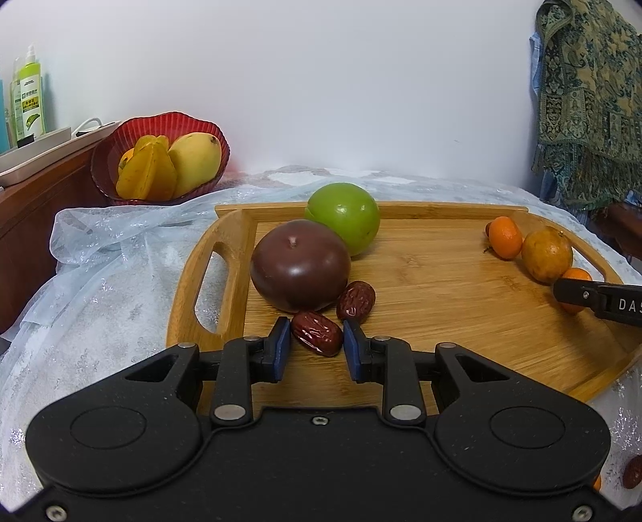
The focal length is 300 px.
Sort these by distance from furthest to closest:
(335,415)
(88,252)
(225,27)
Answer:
(225,27)
(88,252)
(335,415)

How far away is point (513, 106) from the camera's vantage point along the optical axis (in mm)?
536

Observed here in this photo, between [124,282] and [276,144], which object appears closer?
[124,282]

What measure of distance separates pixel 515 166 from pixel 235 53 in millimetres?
692

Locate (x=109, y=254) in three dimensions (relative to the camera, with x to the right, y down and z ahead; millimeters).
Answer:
(-214, 2, 251)

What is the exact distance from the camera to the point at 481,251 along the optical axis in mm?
260

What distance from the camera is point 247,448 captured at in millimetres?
49

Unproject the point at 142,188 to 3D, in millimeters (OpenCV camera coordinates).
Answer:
(-221, -80, 320)

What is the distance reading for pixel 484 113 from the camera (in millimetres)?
546

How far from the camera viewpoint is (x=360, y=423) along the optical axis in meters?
0.058

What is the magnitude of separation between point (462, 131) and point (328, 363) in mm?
609

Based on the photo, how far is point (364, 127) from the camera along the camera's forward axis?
0.550m

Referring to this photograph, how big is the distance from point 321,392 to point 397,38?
1.950 feet

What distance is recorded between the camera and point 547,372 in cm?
14.1

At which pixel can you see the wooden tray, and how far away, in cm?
[461, 297], 20.7 cm

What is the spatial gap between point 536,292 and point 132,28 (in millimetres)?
740

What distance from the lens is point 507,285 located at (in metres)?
0.218

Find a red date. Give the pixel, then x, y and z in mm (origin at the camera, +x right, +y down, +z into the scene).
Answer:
(316, 332), at (-1, 43, 157)

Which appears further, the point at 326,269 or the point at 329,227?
the point at 329,227
